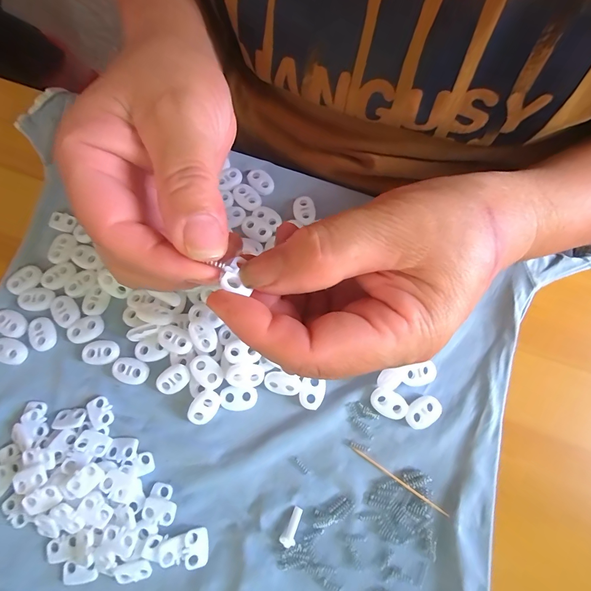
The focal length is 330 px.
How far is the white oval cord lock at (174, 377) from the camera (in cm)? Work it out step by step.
Edges: (159, 391), (186, 366)
Physical size ≈ 2.2 cm
Apparent size = sqrt((186 - 159)^2 + (391 - 366)^2) = 37 px
Depth = focal length * physical size / apparent size = 330 * 2.2 / 37 = 19.6 cm
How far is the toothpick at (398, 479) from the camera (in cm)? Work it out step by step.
Edges: (350, 445), (448, 517)
Physical size ≈ 7.0 cm
Apparent size = sqrt((448 - 350)^2 + (517 - 445)^2) = 122 px
Depth = focal length * physical size / apparent size = 330 * 7.0 / 122 = 18.9 cm
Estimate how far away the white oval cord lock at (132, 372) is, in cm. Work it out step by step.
Edges: (111, 371), (149, 371)
Physical size ≈ 2.3 cm
Apparent size = 149 - 111 = 38 px
Depth = focal length * physical size / apparent size = 330 * 2.3 / 38 = 20.0 cm
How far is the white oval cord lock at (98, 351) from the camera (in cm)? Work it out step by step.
Edges: (81, 352), (120, 352)
Physical size ≈ 2.4 cm
Apparent size = 120 - 81 = 39 px
Depth = focal length * physical size / apparent size = 330 * 2.4 / 39 = 20.3 cm
